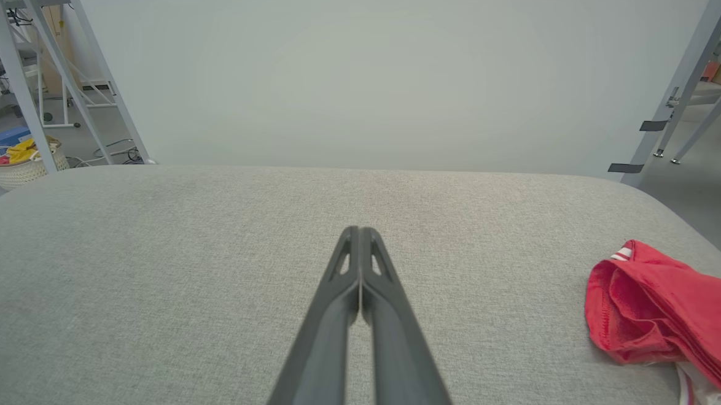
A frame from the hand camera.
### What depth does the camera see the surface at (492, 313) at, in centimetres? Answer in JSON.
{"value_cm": 25.7}

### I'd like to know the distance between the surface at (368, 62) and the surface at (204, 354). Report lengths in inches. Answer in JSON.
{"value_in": 21.9}

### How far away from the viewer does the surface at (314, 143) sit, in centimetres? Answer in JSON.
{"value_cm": 72.4}

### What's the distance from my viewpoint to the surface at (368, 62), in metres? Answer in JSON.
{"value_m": 0.597}

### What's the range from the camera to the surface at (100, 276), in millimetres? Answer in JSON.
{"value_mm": 298}

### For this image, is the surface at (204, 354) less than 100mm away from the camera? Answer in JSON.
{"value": false}

